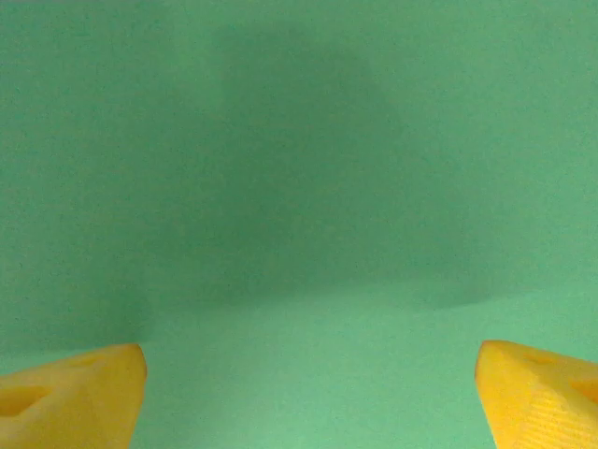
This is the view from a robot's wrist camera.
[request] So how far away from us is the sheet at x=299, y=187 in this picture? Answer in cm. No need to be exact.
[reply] 9
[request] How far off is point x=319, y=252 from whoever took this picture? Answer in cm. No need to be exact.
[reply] 10
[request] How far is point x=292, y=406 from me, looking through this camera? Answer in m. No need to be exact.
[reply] 0.11
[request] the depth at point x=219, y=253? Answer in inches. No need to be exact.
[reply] 4
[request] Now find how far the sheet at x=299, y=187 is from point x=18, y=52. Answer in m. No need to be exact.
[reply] 0.07
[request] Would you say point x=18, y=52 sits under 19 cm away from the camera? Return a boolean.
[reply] true
